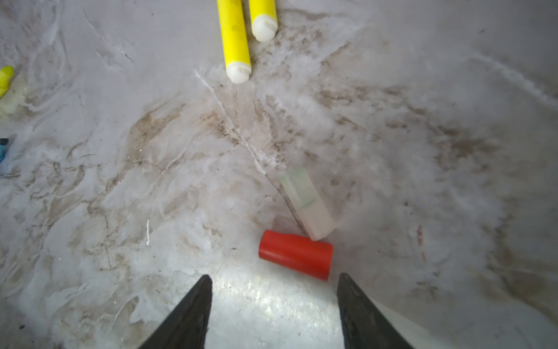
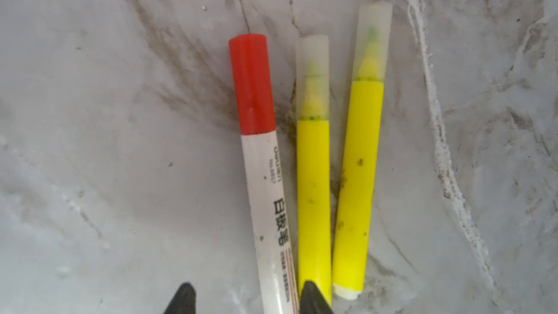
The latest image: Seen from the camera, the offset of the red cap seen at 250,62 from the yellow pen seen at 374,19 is 5.9 centimetres left, 2.3 centimetres down and 2.2 centimetres back.
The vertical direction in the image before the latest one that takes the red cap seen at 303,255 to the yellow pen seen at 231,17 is up.
